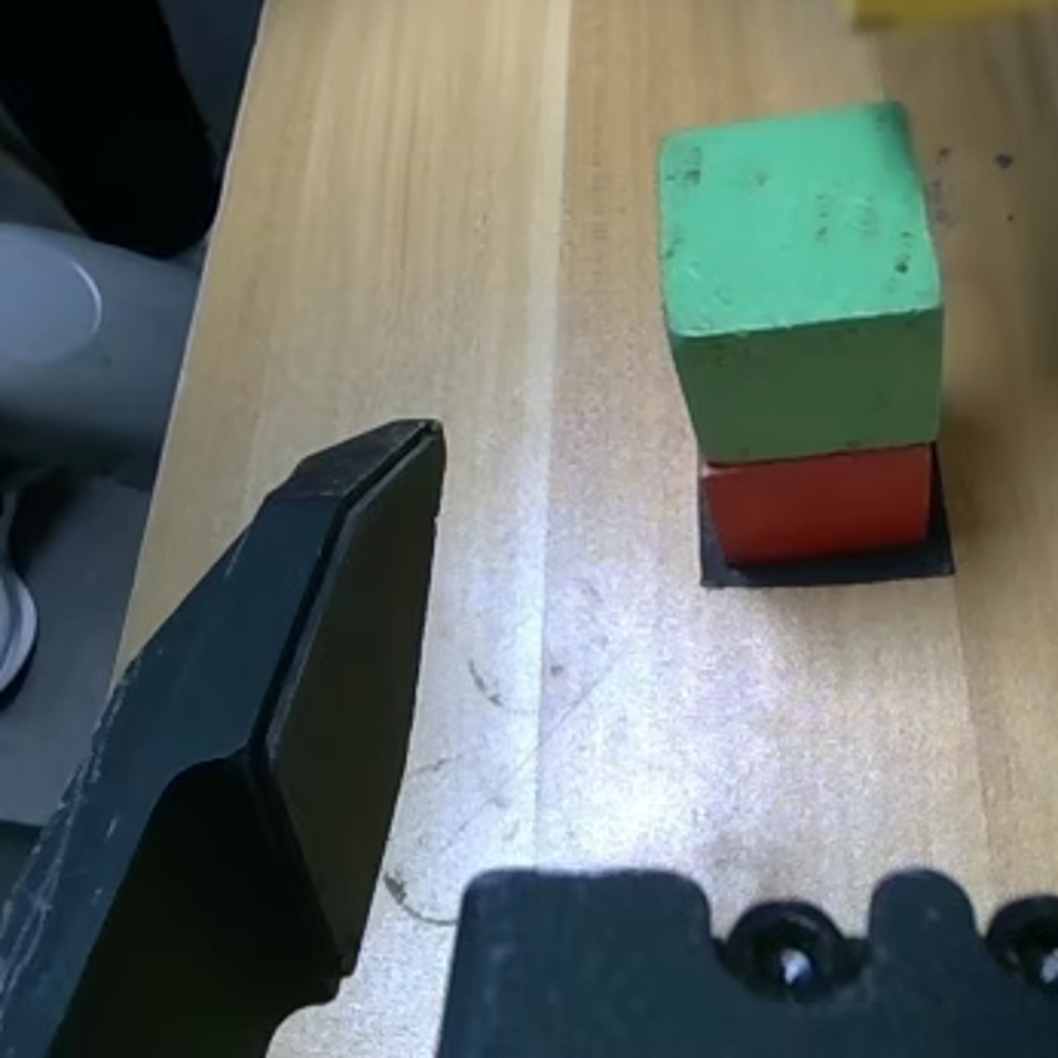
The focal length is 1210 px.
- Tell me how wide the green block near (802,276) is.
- ~4.0 centimeters
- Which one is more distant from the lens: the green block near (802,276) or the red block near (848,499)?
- The red block
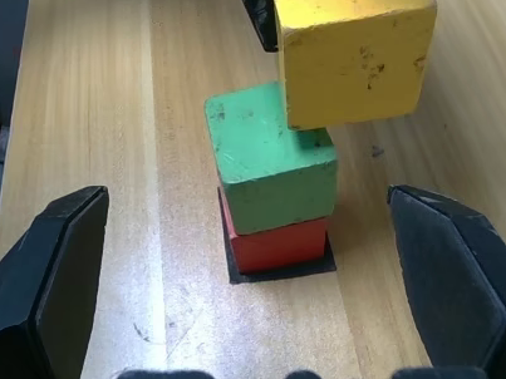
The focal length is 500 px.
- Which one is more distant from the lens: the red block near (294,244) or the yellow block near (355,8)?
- The red block
